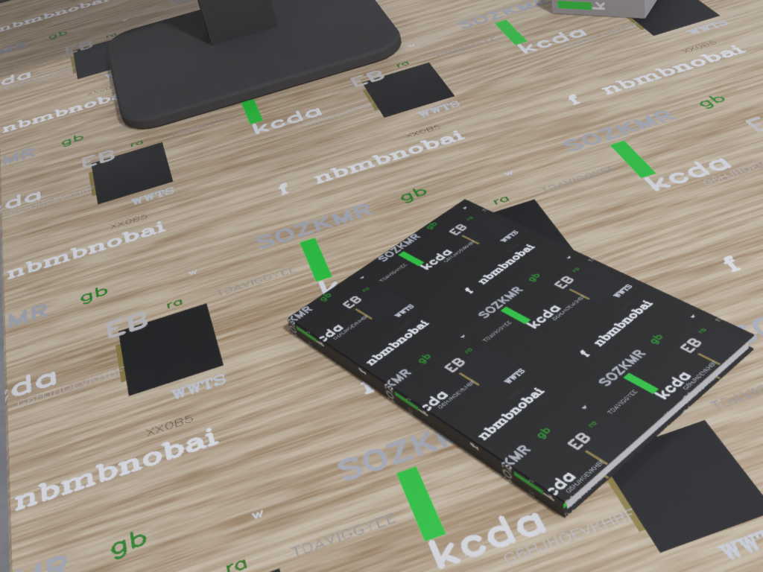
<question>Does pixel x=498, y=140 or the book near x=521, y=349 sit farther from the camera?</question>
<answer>Pixel x=498, y=140</answer>
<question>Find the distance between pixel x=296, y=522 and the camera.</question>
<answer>~51.4 cm</answer>
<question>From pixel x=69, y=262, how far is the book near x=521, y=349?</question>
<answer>~30.9 cm</answer>
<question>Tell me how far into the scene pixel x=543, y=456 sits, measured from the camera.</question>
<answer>~50.5 cm</answer>
